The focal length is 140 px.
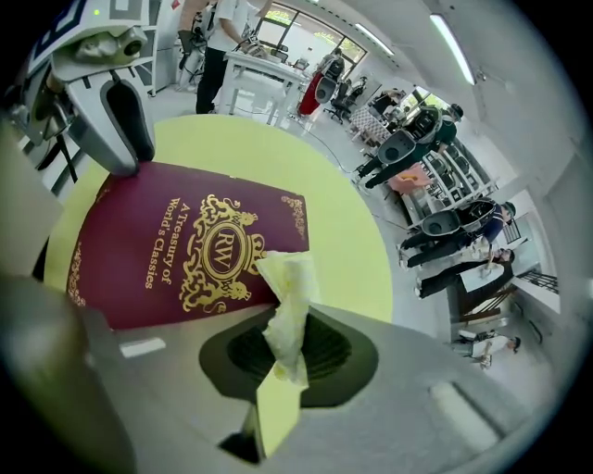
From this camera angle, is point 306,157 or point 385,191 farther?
point 385,191

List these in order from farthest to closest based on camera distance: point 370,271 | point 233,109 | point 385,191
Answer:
point 385,191 > point 233,109 > point 370,271

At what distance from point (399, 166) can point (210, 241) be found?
2.170 m

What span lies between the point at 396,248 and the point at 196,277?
226.3cm

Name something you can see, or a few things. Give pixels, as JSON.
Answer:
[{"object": "cloth", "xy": [288, 310]}]

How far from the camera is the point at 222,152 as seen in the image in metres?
0.195

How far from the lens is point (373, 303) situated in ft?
0.724

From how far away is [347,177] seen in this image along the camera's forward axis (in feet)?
6.211

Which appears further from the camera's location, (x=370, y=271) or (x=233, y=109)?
(x=233, y=109)

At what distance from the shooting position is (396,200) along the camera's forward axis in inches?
97.79

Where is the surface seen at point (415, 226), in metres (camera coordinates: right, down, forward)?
(2.336, -0.130, 2.191)

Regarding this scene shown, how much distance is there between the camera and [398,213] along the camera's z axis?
2.300 meters

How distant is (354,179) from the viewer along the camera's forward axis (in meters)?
1.972

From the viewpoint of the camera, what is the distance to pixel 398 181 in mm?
1910

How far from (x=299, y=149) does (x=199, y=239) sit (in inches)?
11.22

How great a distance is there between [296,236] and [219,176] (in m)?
0.101

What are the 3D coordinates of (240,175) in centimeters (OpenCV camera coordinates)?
(-8.1, -8.7, 19.5)

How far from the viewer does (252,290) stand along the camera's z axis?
0.350 feet
